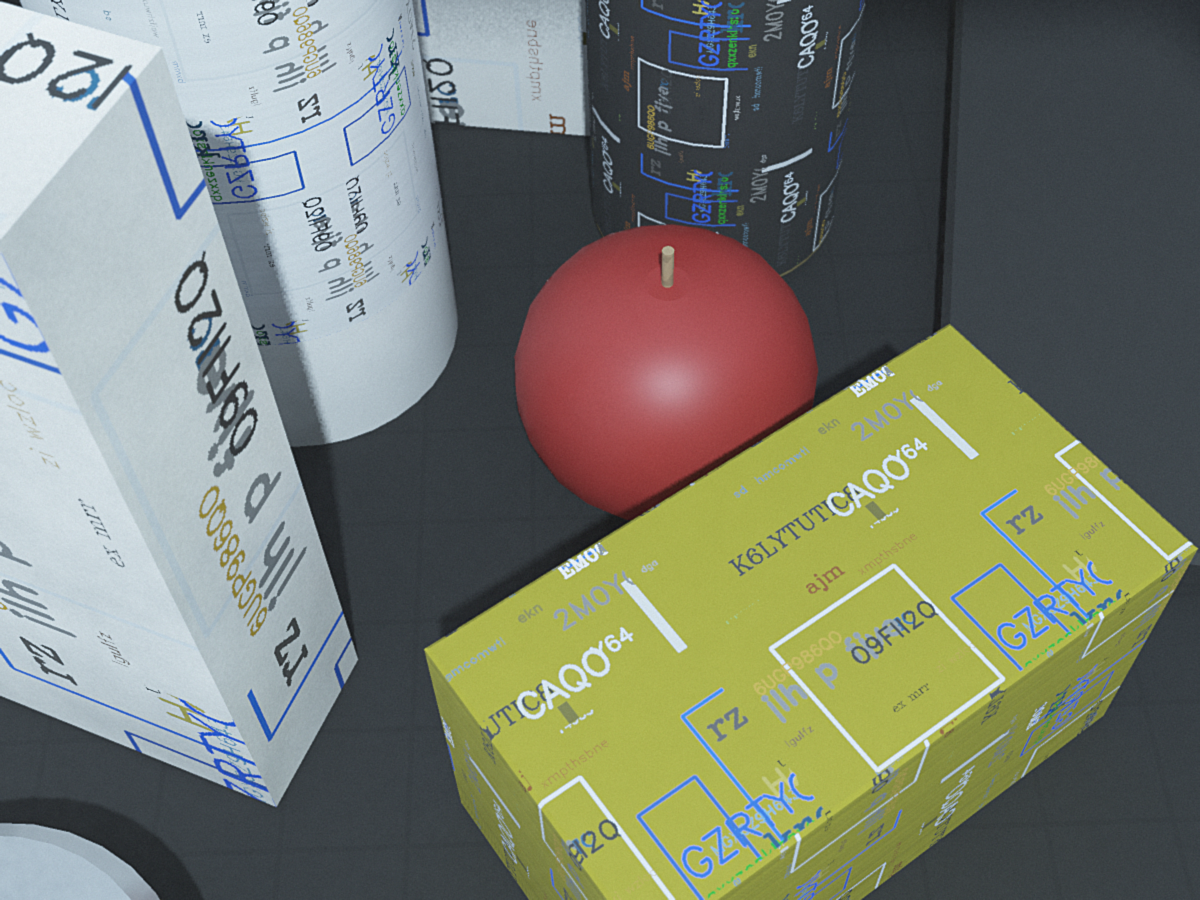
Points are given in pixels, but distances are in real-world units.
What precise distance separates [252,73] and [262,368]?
0.208ft

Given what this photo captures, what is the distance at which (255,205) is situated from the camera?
12.46 inches

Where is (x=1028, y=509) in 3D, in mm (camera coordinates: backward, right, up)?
(-286, 79, -11)

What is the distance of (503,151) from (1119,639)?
0.752 feet

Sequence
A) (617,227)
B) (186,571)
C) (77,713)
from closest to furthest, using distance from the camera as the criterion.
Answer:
(186,571), (77,713), (617,227)

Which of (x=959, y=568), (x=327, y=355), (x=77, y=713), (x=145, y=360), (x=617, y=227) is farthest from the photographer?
(x=617, y=227)

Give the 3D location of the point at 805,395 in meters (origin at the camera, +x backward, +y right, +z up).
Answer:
(-0.341, 0.045, 0.012)

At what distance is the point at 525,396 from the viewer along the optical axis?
1.128ft

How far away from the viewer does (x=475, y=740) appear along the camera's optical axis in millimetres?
276

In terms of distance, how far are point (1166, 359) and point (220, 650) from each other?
23.7 centimetres

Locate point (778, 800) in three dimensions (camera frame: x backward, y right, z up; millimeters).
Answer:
(-255, 29, -57)

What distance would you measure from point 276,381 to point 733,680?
0.149 m

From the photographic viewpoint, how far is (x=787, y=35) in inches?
13.39

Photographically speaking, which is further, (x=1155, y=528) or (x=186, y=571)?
(x=1155, y=528)

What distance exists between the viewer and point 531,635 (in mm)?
273

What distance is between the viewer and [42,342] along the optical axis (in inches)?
7.97

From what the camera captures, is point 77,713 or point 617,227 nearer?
point 77,713

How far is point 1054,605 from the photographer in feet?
0.901

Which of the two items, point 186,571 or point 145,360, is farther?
point 186,571

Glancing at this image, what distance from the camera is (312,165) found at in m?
0.313

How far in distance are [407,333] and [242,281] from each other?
49mm

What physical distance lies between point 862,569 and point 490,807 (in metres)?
0.086

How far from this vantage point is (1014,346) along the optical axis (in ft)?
1.259
